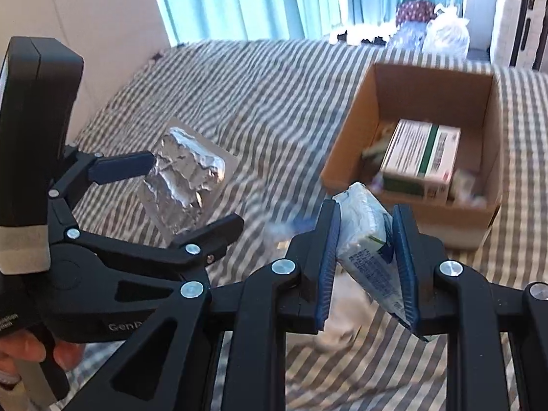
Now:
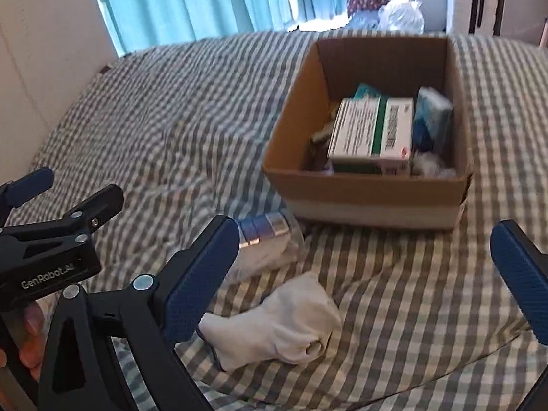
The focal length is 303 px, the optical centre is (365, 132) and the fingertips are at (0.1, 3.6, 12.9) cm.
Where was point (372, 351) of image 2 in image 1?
[394, 346]
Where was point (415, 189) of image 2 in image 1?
[449, 212]
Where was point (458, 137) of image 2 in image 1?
[493, 168]
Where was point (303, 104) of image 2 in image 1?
[358, 121]
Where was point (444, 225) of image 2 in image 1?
[470, 245]
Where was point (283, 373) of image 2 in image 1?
[314, 357]
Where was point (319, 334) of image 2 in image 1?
[353, 326]
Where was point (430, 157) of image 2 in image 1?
[467, 184]
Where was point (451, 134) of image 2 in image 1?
[487, 165]
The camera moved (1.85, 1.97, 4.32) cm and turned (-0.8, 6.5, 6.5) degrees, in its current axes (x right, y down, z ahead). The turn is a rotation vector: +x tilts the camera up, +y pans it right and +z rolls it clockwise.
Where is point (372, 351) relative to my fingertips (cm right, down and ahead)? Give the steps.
In image 1: (394, 346)
Lens distortion: too large to triangulate
Depth by eye ~ 21.4 cm
Right of the camera ~ 0.6 cm
Down from the camera ~ 19.2 cm
From the fingertips = (right, down, depth) - fingertips = (0.6, 19.2, 21.4) - (0.1, 3.6, 12.9) = (0.5, 15.6, 8.5) cm
Between the fingers? no
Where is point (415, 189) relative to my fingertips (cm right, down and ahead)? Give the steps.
In image 1: (449, 212)
Lens distortion: small
With the camera's turn undone = (449, 212) rotated by (0.8, -6.5, -6.5) degrees = (421, 198)
Shift in y = 198 - 189 = 9 px, too small to triangulate
Depth by eye ~ 24.4 cm
Right of the camera = (x - centre x) * depth / focal length = (415 - 365) * 24.4 / 303 = 4.0 cm
Down from the camera = (y - centre y) * depth / focal length = (189 - 132) * 24.4 / 303 = 4.6 cm
From the fingertips = (right, down, depth) - fingertips = (4.0, 4.6, 24.4) - (0.1, 3.6, 12.9) = (3.9, 1.0, 11.5) cm
Between the fingers? no
